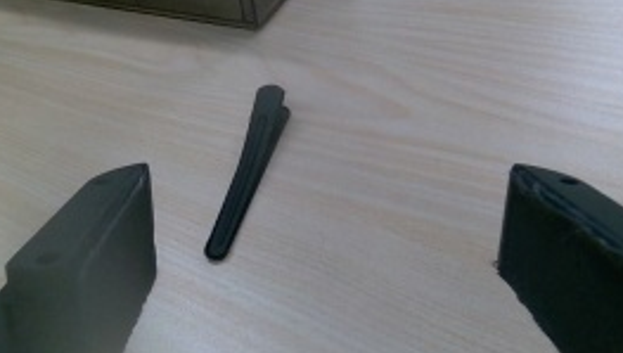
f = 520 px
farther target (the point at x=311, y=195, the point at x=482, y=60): point at x=482, y=60
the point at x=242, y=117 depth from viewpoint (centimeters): 22
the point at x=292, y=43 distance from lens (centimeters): 26
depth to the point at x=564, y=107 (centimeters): 21
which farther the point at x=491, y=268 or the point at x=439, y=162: point at x=439, y=162
